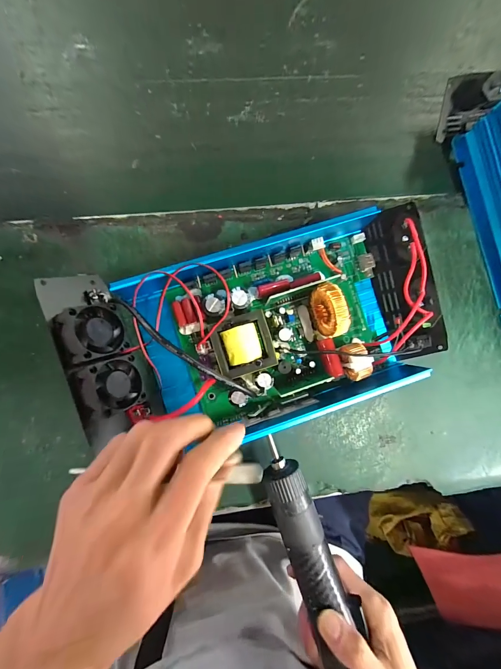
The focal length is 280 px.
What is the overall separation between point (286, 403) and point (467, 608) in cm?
100.2

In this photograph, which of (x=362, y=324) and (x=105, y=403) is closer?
(x=105, y=403)

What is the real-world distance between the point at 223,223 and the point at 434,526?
3.551 feet

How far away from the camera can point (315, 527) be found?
23.0 centimetres

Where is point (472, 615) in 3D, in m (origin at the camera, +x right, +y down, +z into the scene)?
(0.584, 0.738, 0.743)

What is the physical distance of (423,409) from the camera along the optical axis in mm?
284

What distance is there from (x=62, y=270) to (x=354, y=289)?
26.0 centimetres

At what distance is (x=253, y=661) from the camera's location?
0.829 ft

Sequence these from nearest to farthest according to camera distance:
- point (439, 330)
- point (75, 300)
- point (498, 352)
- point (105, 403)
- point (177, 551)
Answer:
point (177, 551)
point (105, 403)
point (75, 300)
point (439, 330)
point (498, 352)

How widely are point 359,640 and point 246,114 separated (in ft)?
1.491

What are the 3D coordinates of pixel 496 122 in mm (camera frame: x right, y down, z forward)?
(222, -191, 255)

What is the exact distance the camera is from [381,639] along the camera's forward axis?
0.726 ft

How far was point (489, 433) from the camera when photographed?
28.7cm

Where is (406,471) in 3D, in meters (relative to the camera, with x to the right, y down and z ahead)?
(0.154, 0.135, 0.278)

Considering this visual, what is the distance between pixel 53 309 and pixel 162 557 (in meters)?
0.179

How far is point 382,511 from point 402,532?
11.7 cm

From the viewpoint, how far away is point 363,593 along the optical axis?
0.241m

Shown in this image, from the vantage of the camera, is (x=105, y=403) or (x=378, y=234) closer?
(x=105, y=403)

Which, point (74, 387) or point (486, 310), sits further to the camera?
point (486, 310)

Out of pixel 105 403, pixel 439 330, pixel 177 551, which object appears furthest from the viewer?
pixel 439 330

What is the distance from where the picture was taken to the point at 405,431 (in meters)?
0.280

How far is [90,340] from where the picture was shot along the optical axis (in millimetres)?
207

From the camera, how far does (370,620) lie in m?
0.231
